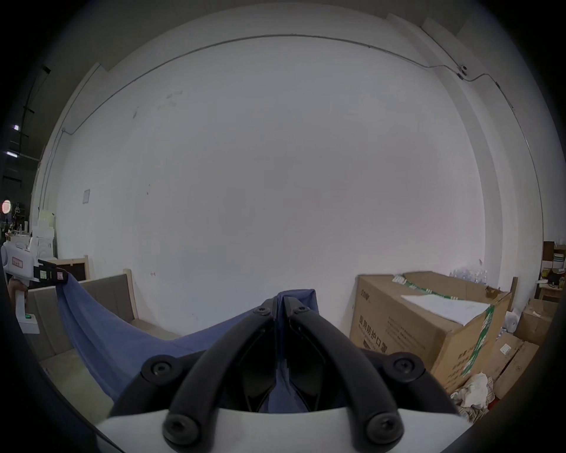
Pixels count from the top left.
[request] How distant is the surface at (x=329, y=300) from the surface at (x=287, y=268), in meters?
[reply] 0.288 meters.
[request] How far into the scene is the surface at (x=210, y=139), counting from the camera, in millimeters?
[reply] 887 millimeters.
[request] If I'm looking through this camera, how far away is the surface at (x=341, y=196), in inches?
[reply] 32.7 inches.
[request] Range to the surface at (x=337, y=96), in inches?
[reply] 33.7 inches.
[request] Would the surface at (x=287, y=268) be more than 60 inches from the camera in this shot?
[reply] No.
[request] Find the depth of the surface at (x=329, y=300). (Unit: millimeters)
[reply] 814 millimeters.
